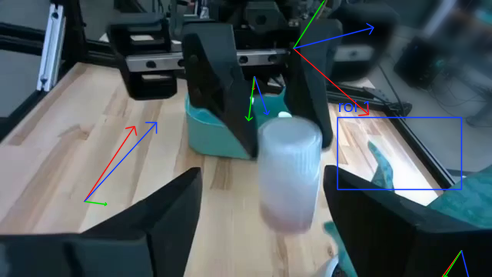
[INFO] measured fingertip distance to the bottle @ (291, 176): 1.1 centimeters.
